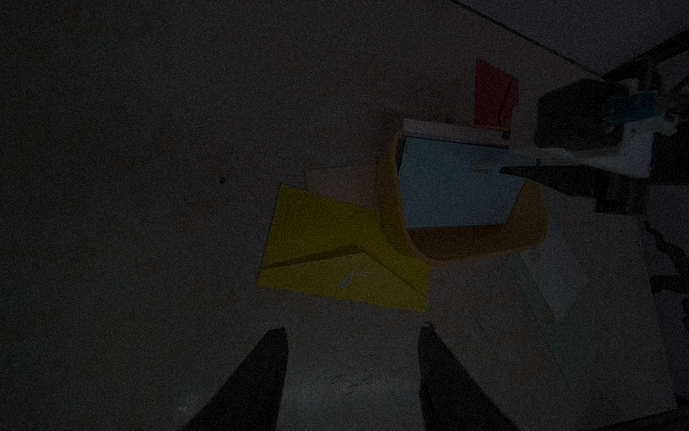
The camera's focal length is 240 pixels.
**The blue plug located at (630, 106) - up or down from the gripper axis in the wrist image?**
up

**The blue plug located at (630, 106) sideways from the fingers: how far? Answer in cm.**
right by 15.7

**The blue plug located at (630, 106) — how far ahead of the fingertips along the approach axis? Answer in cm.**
7.9

